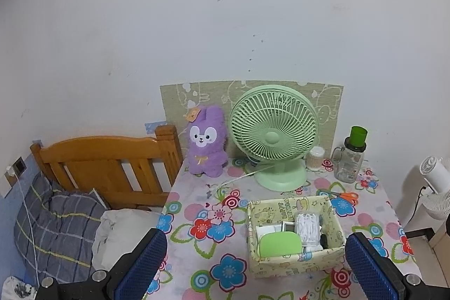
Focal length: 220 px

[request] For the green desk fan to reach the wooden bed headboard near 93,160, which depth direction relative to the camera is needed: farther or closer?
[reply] Farther
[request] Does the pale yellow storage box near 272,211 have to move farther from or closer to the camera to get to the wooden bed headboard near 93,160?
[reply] Farther
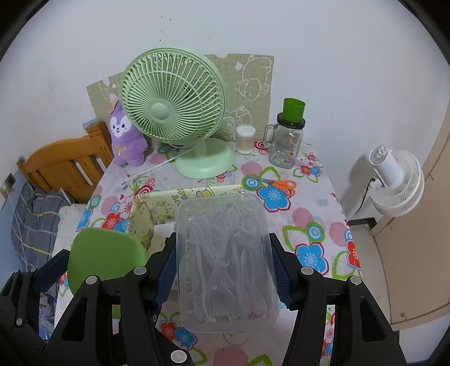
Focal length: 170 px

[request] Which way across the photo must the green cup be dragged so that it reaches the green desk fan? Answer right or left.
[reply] Left
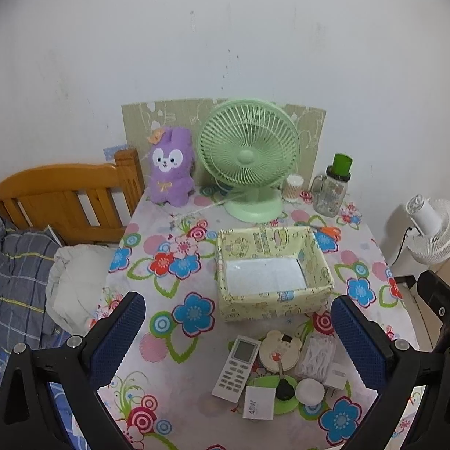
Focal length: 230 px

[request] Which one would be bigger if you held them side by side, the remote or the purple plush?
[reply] The purple plush
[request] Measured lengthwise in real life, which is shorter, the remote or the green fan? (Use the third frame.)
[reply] The remote
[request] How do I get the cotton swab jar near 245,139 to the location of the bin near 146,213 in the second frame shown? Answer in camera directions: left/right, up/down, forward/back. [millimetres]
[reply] Left by 208 mm, then down by 188 mm, then back by 154 mm
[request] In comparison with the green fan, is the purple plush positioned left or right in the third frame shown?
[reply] Left
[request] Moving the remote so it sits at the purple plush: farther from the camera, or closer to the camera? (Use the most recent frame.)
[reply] Farther
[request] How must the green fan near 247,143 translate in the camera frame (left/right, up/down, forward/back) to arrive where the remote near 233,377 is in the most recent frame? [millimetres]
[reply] Left by 26 mm, then down by 404 mm, then back by 102 mm
